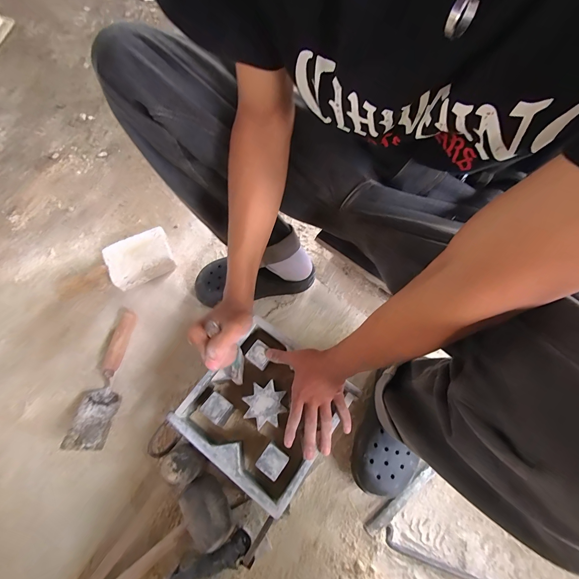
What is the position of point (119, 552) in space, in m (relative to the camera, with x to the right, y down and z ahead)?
(-0.286, 0.444, 0.491)

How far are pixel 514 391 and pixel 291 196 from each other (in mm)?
371

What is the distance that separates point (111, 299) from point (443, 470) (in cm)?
69.9

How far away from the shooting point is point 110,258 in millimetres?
661

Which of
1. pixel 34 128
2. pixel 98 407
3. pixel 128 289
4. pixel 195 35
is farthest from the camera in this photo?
pixel 34 128

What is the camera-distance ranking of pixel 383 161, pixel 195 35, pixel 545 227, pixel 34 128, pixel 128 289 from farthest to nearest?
pixel 34 128
pixel 128 289
pixel 383 161
pixel 195 35
pixel 545 227

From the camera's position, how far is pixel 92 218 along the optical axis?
788 millimetres

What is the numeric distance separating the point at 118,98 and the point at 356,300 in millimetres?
552

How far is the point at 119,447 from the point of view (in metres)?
0.568

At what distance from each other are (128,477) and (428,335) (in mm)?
616

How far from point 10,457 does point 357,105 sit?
83.0 centimetres

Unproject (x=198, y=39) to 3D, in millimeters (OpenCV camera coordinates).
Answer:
(-88, -241, 280)

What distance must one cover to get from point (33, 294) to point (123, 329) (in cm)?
25.8

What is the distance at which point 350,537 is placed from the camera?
0.521 metres

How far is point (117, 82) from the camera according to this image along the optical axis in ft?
1.170

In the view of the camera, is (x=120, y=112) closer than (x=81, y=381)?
Yes

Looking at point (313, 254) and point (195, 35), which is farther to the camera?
point (313, 254)

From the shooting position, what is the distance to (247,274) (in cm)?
39.5

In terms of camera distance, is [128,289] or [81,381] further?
[128,289]

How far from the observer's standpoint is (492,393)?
198 mm

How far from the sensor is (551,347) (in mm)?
180

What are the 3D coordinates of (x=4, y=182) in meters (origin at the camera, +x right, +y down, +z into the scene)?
(-0.824, -0.311, 0.842)

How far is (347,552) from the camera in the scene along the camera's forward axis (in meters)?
0.513
